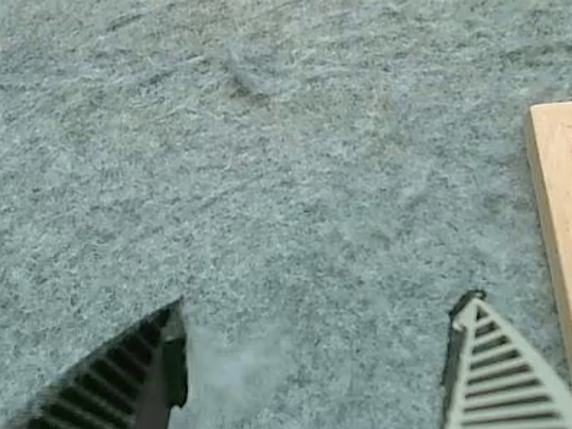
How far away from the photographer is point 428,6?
0.212m

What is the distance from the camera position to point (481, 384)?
0.343 ft

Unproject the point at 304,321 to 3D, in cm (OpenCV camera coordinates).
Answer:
(0.5, 2.9, 17.9)

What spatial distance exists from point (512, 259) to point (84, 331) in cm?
12.0

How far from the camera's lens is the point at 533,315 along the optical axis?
17.6 cm

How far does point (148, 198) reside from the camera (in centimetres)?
19.6

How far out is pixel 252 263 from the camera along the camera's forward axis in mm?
186

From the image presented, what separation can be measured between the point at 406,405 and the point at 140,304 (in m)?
0.077

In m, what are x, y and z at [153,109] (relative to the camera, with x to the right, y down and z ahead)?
(-0.043, -0.034, 0.208)

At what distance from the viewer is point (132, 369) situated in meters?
0.107

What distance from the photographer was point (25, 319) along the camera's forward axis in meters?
0.186

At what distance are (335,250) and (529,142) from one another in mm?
61

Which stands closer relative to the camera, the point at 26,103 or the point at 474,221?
the point at 474,221

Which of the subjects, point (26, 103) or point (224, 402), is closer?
point (224, 402)

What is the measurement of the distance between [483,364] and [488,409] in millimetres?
11

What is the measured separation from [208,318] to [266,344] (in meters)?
0.018

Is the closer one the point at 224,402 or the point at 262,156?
the point at 224,402

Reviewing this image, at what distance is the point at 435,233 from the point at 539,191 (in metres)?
0.029

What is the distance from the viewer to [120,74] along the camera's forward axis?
0.213 metres

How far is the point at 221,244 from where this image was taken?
0.189 meters

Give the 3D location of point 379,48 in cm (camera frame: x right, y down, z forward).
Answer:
(2.9, -5.2, 20.8)
